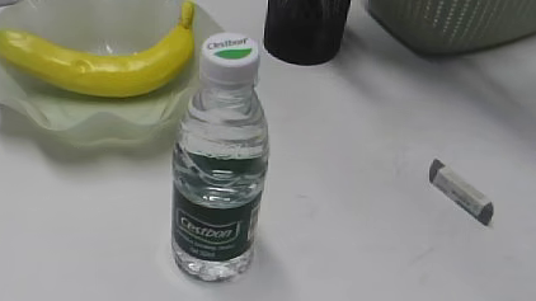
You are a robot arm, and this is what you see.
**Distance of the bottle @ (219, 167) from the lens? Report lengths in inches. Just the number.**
14.0

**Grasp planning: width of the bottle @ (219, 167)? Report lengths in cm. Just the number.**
5.6

